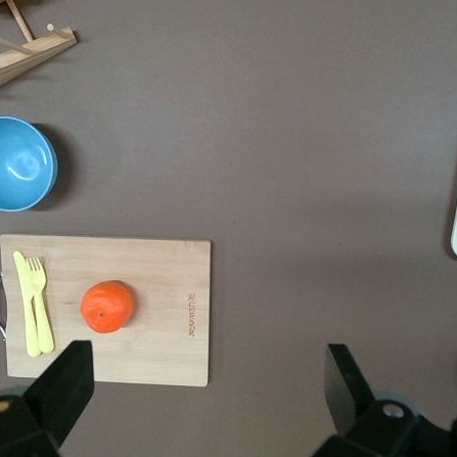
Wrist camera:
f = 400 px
1. Which one is the better candidate to cover up the other by being placed over it, the blue bowl located at (8,155) or the orange located at (107,304)?
The blue bowl.
2. Two boxes are each made to snugly fit one item, the orange located at (107,304) or the blue bowl located at (8,155). Which box is made for the blue bowl located at (8,155), the smaller box or the bigger box?
The bigger box.
